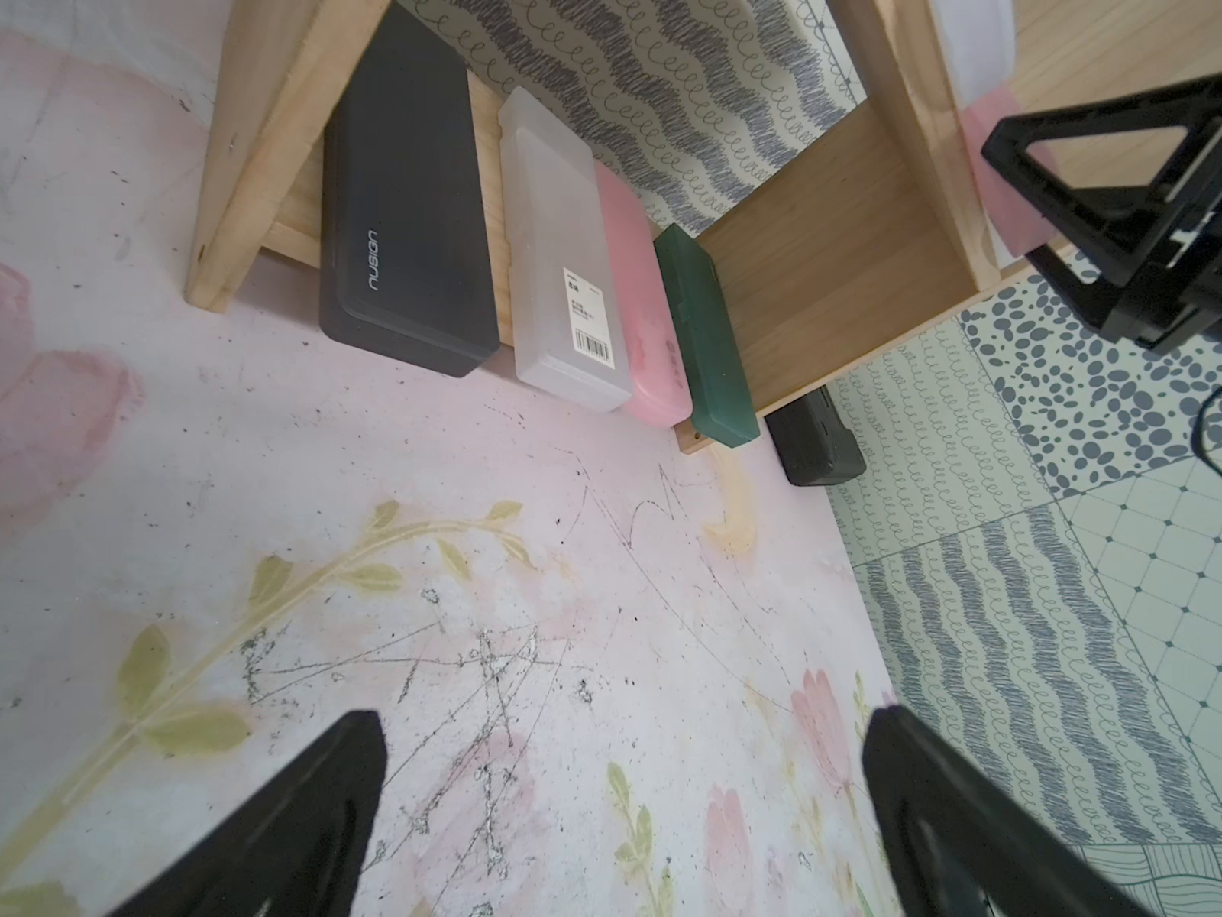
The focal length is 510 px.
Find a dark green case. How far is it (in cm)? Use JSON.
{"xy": [723, 418], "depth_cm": 40.4}
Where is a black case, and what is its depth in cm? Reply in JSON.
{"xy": [408, 303], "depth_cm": 20.4}
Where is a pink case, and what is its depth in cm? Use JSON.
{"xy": [657, 371], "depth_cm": 35.5}
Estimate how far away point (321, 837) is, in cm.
7.7
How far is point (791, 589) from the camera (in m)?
0.583
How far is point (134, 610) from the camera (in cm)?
17.8
